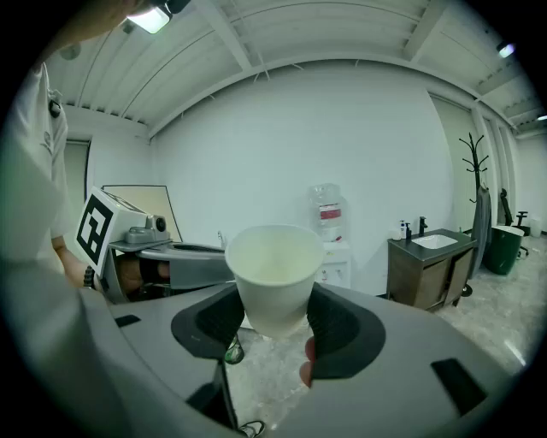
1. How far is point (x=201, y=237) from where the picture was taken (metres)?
It's roughly 1.465m from the lens.
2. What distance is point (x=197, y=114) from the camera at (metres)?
1.269m.
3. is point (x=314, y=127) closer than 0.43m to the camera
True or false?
false
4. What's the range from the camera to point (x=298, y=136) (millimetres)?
Looks like 1044mm.
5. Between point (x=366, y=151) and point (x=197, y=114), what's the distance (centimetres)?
roughly 201.2cm
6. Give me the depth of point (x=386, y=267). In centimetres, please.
Somewhere near 102.4cm.
